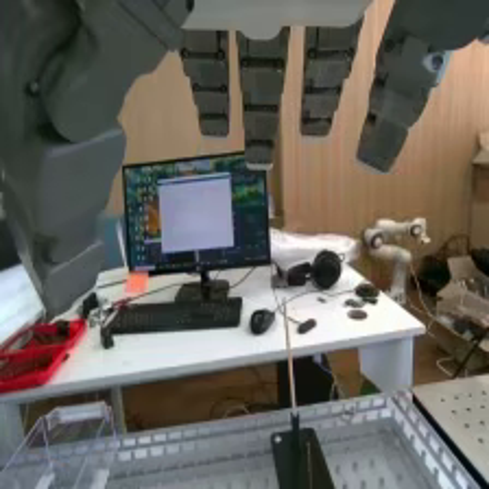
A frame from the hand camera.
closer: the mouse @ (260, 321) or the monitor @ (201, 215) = The mouse
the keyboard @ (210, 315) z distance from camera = 97.3 centimetres
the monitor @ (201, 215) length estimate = 52.7 centimetres
